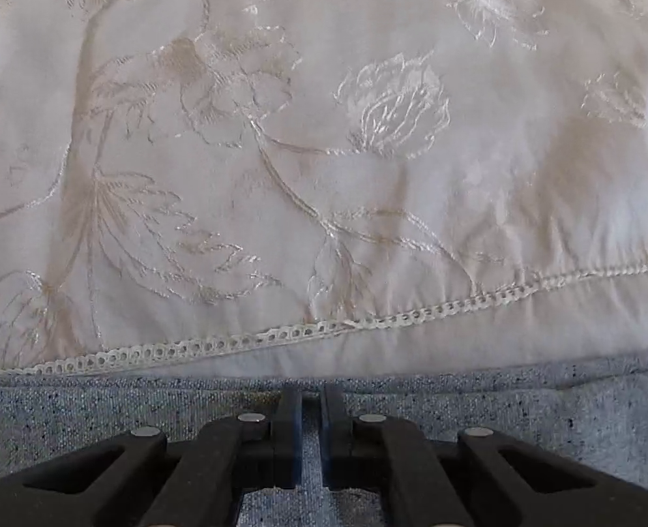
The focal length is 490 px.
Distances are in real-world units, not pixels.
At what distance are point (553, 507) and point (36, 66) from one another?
0.812 ft

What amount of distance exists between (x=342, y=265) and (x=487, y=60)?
133 mm

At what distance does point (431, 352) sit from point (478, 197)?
0.219 feet

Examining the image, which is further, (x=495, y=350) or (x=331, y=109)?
(x=331, y=109)

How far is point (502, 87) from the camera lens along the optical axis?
20.9 cm

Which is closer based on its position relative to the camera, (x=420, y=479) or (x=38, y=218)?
(x=420, y=479)

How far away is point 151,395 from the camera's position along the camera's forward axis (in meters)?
0.146

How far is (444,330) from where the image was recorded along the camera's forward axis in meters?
0.169

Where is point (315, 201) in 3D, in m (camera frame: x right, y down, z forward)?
(-0.003, -0.023, 0.177)

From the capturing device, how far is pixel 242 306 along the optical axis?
0.532 feet

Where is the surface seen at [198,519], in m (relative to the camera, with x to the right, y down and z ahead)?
(-0.018, 0.037, 0.061)

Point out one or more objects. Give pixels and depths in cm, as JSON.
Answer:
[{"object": "cream floral-embroidered bedspread", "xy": [303, 116], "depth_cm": 18.8}]

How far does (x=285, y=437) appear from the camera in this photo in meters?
0.101

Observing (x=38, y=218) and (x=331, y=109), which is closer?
(x=38, y=218)

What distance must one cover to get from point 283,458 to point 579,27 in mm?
279

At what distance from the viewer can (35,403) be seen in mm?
138

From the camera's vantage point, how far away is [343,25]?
0.208m

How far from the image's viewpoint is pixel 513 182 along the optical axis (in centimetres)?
19.2
